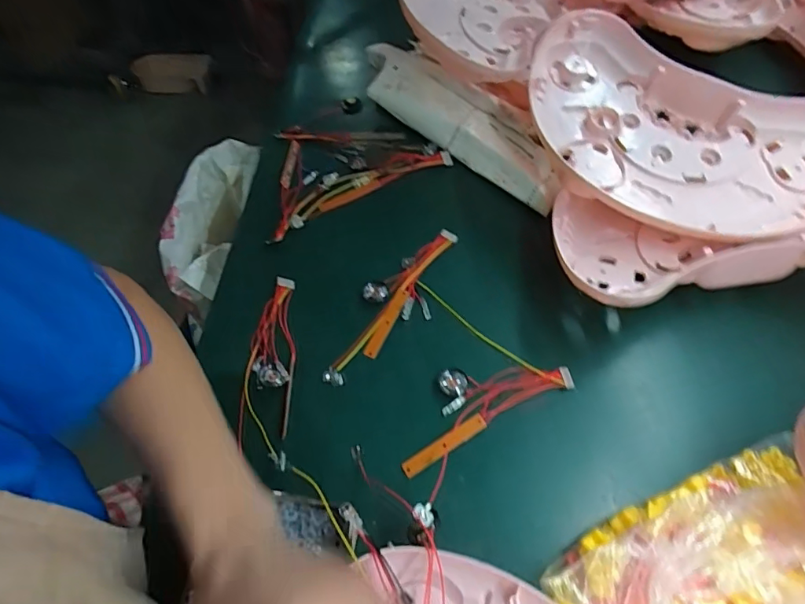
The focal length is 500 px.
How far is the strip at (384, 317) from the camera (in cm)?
51.1
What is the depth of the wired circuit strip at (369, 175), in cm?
63.4
